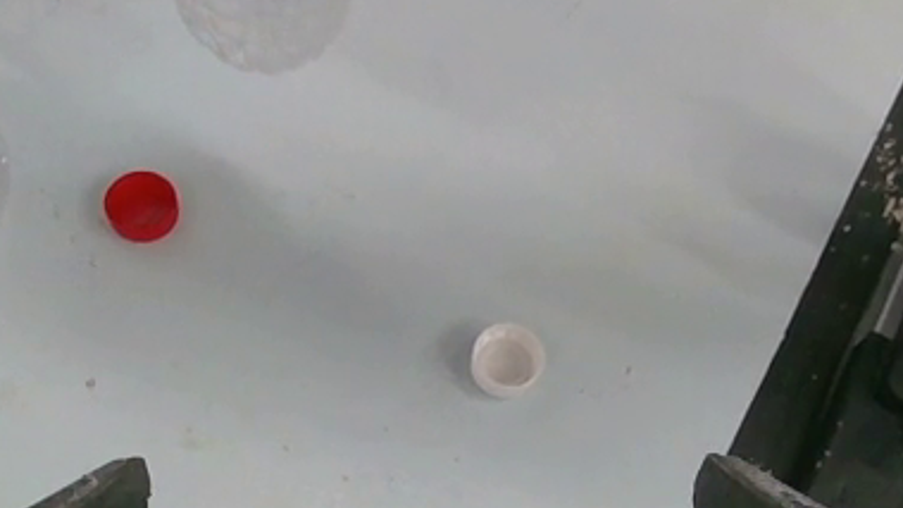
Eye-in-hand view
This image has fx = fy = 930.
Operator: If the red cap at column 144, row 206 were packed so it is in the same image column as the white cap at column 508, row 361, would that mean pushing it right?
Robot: yes
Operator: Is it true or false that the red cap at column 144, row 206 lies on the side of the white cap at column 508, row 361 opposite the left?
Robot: false
